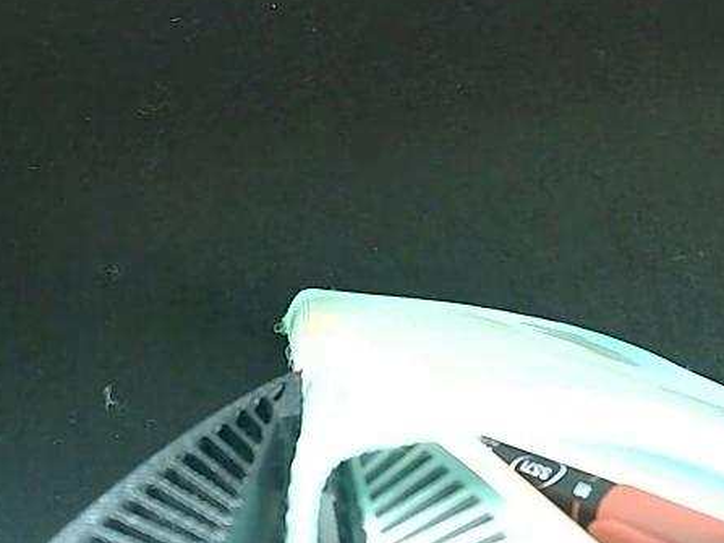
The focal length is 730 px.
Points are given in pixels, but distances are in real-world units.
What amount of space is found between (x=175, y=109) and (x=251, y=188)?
4.9cm

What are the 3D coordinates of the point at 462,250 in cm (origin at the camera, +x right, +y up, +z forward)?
(4.1, 0.9, 29.8)

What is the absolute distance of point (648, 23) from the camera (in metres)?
0.33

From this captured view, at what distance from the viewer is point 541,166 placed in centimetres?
30.8

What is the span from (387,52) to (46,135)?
0.489ft

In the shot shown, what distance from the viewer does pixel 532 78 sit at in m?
0.32

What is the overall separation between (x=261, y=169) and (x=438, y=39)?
3.83 inches

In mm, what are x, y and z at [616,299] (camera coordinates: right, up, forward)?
(102, -11, 293)

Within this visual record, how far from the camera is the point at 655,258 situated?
0.975 ft

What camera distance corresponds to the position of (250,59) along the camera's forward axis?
320 mm

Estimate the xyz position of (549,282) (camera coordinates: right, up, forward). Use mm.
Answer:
(76, -5, 294)

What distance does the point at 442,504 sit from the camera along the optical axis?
10.0 centimetres

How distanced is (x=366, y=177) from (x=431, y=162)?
0.092ft

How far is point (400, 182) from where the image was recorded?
306mm

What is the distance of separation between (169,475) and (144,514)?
0.01 metres

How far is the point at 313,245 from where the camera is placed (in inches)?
11.76

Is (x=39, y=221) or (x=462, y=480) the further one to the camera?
(x=39, y=221)

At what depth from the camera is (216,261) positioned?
0.30m

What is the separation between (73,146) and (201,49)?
0.07m

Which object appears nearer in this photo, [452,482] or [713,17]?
[452,482]

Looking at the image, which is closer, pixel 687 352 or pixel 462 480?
pixel 462 480
